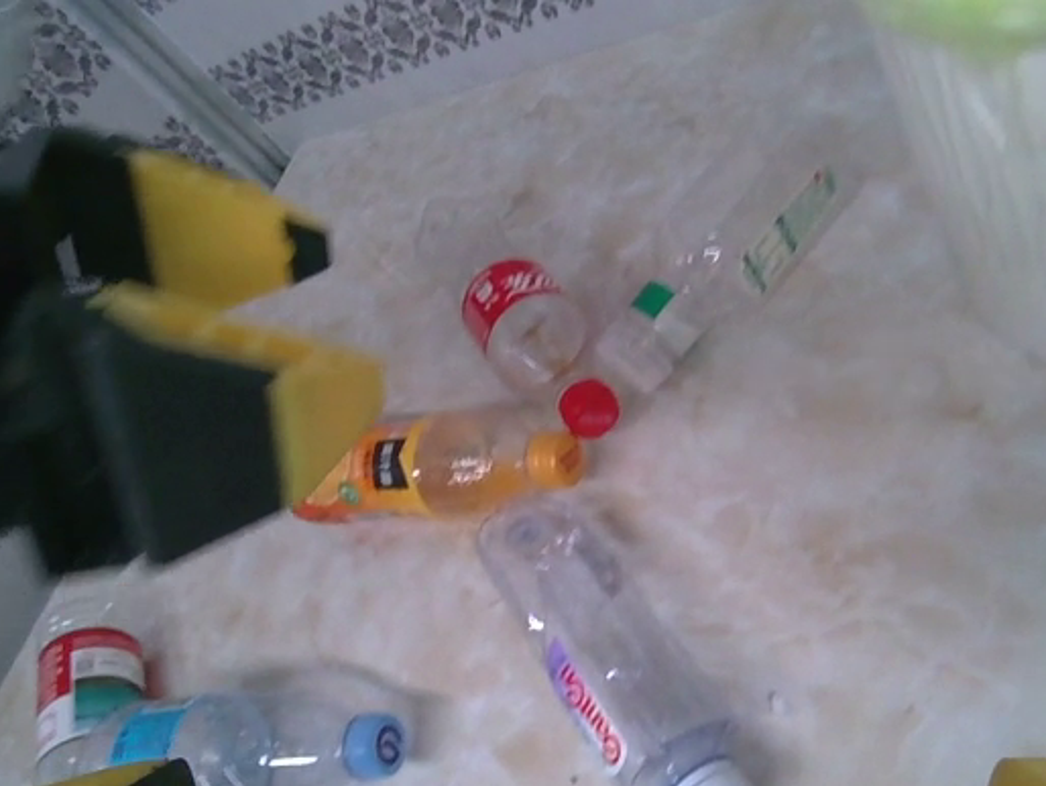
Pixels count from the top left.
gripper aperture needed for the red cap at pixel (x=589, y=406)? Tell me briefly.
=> The red cap at pixel (x=589, y=406): about 0.030 m.
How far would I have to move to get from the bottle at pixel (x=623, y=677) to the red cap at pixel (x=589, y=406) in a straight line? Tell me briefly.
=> About 0.148 m, straight-line.
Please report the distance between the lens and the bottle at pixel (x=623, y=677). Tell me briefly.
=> Looks like 0.332 m.
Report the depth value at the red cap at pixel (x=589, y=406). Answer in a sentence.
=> It's about 0.415 m away.
